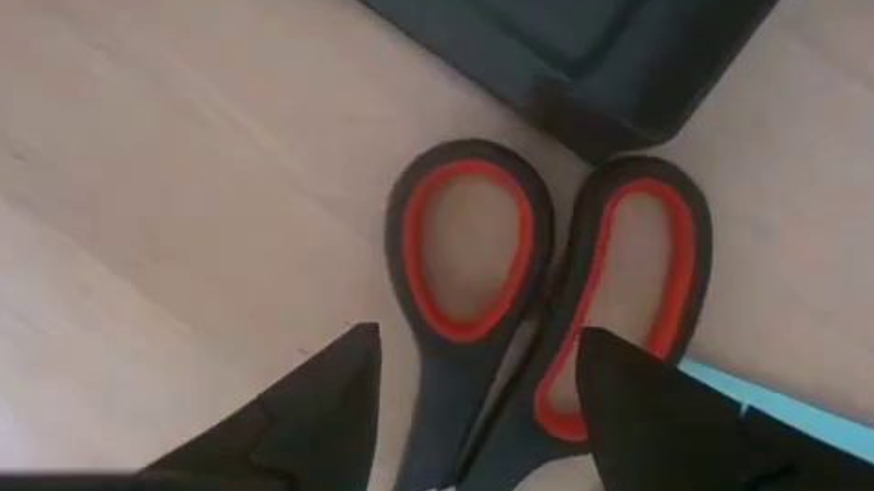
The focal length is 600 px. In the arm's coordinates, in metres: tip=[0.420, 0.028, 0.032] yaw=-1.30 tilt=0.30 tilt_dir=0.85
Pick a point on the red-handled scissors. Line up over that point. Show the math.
Red-handled scissors: at (537, 290)
Where the gripper would land: (491, 318)
Error right in the picture ≈ 0.011 m
Error up in the picture ≈ 0.006 m
Picture right, in the arm's axes = (cos(yaw), sin(yaw)) = (cos(-1.30), sin(-1.30)) = (0.267, -0.964)
Picture up, in the arm's axes = (-sin(yaw), cos(yaw)) = (0.964, 0.267)
Move = error right × picture right + error up × picture up = 0.011 × (0.267, -0.964) + 0.006 × (0.964, 0.267) = (0.009, -0.009) m
Goal = tip + move = (0.420, 0.028) + (0.009, -0.009) = (0.429, 0.019) m
Length of the move = √(0.009² + (-0.009)²) = 0.013 m
Lined up before the move (within 0.02 m)? 0.013 < 0.02, so yes
